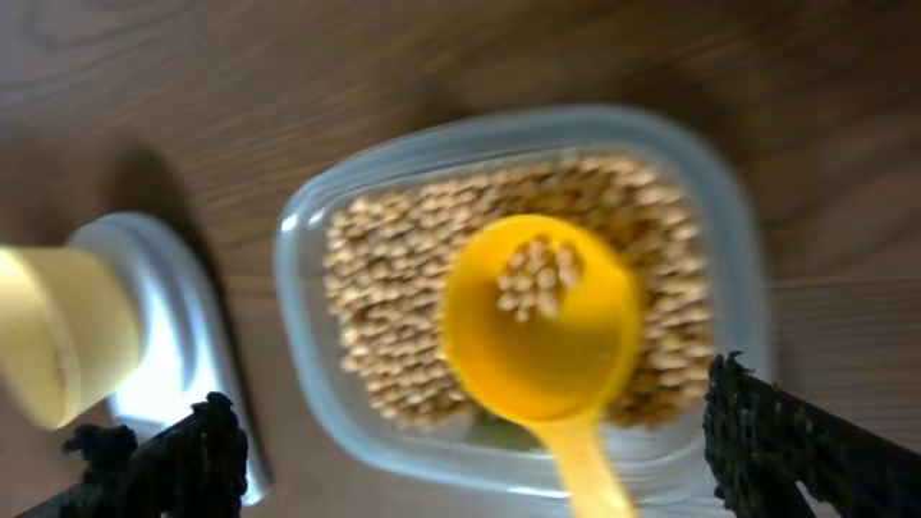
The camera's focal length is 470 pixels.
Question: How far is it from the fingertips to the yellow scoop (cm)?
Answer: 7 cm

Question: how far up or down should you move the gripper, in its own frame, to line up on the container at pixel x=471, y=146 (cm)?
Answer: 4 cm up

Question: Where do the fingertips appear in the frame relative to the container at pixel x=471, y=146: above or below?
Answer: below

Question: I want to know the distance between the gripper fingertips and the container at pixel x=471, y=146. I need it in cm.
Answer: 8 cm

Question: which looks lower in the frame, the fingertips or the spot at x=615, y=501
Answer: the spot at x=615, y=501

